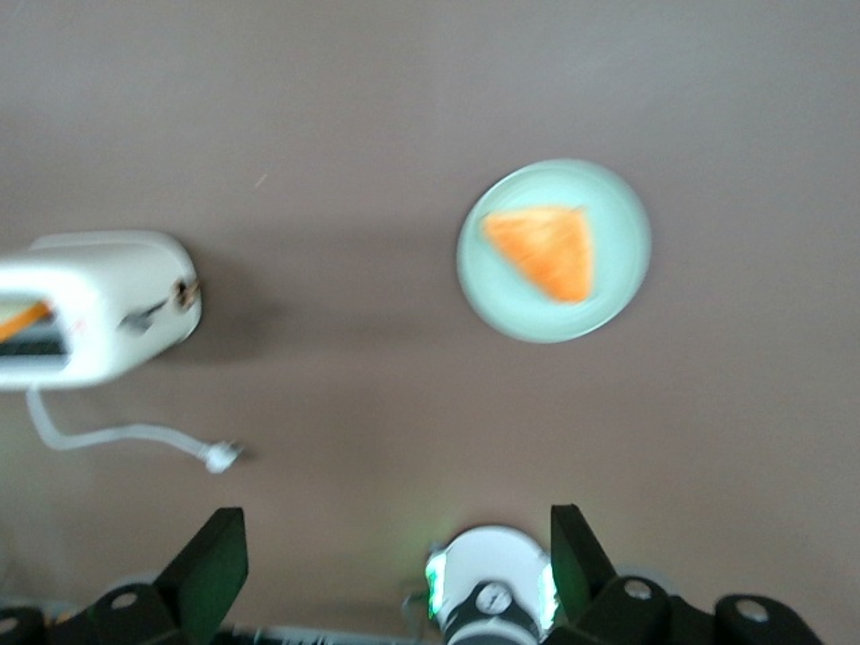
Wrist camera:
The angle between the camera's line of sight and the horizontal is 70 degrees.
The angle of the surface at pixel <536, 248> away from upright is 86 degrees.
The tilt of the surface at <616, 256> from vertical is 87 degrees.
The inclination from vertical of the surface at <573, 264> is 70 degrees.
